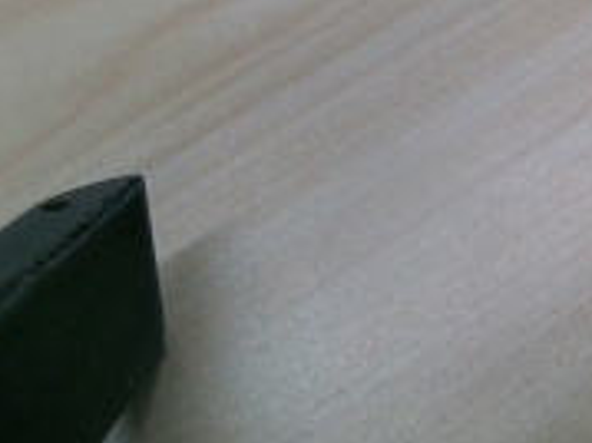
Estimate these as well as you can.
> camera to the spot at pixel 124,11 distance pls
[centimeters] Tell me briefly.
The depth of the spot at pixel 124,11 is 13.3 cm.
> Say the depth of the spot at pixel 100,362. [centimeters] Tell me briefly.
The distance between the lens and the spot at pixel 100,362 is 8.2 cm.
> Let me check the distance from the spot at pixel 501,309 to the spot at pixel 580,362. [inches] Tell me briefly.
From the spot at pixel 501,309 to the spot at pixel 580,362 it is 0.5 in.
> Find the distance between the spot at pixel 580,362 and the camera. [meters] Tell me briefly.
The spot at pixel 580,362 has a depth from the camera of 0.098 m.
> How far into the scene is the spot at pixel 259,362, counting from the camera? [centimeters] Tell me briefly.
The spot at pixel 259,362 has a depth from the camera of 10.7 cm.
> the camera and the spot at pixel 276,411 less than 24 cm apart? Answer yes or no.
yes
